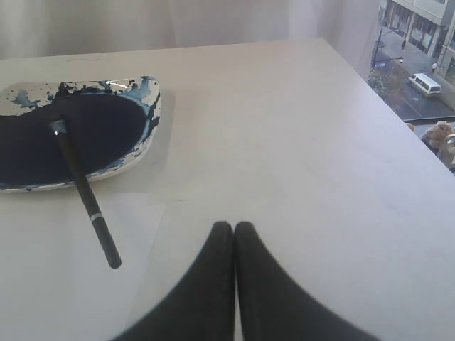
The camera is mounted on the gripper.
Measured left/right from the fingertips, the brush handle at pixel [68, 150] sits 18.0 cm left.
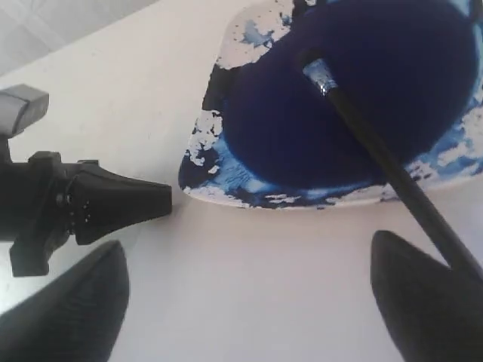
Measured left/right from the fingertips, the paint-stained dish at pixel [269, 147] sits 2.4 cm right.
